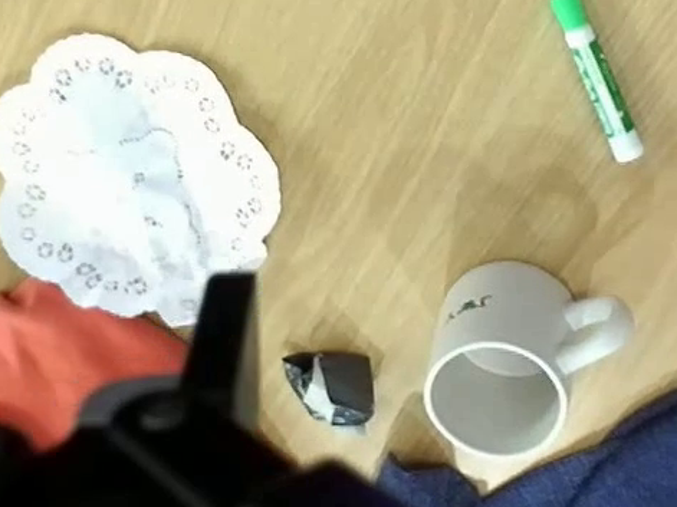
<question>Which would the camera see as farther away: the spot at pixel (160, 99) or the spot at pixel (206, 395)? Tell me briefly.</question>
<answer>the spot at pixel (160, 99)</answer>
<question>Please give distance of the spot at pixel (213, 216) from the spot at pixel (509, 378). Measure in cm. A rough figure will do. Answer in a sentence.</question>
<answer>That's roughly 24 cm.</answer>
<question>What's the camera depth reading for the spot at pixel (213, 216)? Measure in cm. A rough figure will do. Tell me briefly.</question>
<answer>Around 76 cm.</answer>
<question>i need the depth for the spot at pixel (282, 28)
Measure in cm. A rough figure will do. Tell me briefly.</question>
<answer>Roughly 69 cm from the viewpoint.</answer>
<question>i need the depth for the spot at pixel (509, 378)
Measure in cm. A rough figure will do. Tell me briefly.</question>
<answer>Somewhere near 71 cm.</answer>
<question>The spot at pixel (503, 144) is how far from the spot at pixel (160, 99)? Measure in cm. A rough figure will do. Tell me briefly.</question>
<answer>roughly 24 cm</answer>
